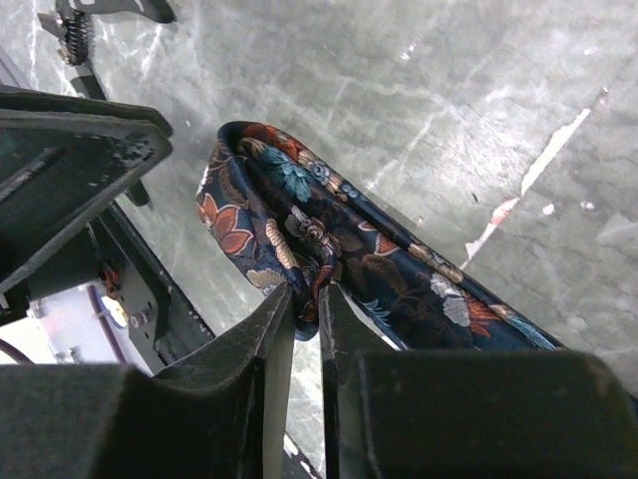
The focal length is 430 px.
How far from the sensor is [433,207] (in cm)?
13.4

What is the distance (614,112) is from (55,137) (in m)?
0.16

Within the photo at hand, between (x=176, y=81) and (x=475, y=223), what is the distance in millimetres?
165

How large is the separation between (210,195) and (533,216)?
0.11 m

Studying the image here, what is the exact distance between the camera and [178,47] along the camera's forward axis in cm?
20.6

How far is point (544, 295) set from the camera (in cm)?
11.8

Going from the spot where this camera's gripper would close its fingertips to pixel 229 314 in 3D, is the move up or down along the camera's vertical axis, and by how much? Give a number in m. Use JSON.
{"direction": "down", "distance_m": 0.026}

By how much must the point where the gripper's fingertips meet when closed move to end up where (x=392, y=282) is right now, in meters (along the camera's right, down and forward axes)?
(0.027, -0.004, -0.011)

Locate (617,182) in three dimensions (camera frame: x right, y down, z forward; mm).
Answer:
(69, -13, 98)

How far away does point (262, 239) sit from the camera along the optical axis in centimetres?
14.8

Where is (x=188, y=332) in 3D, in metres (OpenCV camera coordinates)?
(-0.090, 0.065, 0.301)

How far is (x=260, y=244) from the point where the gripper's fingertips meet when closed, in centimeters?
2.3

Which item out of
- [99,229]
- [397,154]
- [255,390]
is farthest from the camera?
[99,229]

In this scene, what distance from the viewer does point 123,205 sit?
321 mm

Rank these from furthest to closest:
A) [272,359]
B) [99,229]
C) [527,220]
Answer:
[99,229]
[527,220]
[272,359]

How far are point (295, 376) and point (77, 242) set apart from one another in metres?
0.21

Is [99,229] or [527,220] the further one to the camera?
[99,229]

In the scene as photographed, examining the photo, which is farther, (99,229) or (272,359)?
(99,229)

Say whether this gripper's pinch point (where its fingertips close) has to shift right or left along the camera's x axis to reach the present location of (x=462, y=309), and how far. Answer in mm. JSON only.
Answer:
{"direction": "right", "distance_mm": 45}

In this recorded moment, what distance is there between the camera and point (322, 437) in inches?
8.75

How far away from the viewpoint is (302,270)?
144 mm

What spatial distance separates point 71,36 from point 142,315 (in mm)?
193

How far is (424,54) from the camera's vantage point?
0.12 m

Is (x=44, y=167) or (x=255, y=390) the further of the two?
(x=44, y=167)

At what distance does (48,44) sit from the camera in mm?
329

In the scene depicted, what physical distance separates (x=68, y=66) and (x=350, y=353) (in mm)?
330

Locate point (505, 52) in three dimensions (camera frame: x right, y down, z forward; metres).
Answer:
(0.047, -0.046, 0.106)
